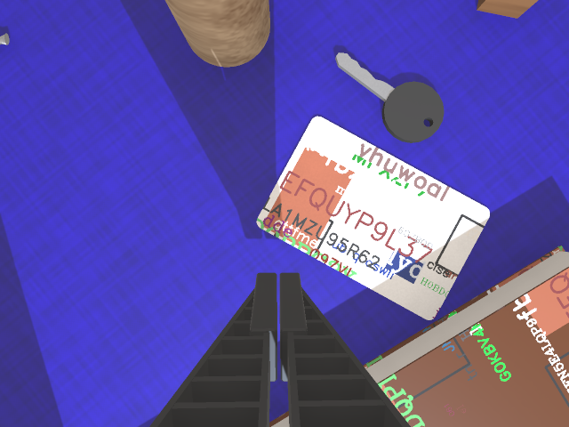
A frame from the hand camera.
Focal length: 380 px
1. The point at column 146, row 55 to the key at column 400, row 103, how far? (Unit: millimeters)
roughly 110 mm
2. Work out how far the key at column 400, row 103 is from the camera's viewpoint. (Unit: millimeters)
roughly 160 mm
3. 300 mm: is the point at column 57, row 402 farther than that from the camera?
no
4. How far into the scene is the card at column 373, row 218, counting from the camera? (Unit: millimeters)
roughly 162 mm
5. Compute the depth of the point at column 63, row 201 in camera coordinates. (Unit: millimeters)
roughly 163 mm
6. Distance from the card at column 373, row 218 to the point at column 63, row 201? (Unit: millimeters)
roughly 132 mm
